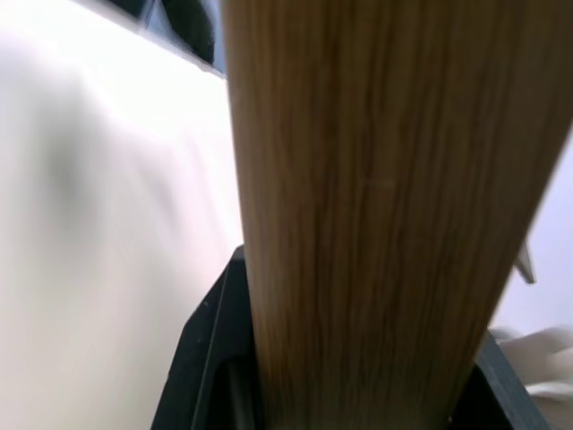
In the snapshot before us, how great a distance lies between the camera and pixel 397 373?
0.055 metres

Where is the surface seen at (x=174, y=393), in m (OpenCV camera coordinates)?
(-0.017, 0.028, 0.054)

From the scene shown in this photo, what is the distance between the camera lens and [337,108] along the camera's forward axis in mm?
43

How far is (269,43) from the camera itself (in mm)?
40

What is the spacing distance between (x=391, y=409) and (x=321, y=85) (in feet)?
0.172

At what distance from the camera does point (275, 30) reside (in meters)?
0.039

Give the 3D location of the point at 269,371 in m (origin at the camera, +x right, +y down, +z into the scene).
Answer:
(-0.002, 0.025, 0.057)

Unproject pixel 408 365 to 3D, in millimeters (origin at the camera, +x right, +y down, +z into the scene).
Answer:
(20, 23, 54)

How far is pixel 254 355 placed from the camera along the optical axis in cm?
5.7

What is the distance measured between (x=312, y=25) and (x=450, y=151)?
0.023 metres

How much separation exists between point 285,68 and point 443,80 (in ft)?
0.061

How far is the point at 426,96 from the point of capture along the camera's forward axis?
0.042m

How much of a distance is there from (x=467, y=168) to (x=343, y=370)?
35 millimetres

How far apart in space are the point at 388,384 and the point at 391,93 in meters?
0.044

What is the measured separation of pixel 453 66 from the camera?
40mm

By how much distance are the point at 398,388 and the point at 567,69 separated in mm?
49

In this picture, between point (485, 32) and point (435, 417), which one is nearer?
point (485, 32)

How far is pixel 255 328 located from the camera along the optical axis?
0.183 ft

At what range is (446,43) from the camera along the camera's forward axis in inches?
1.54
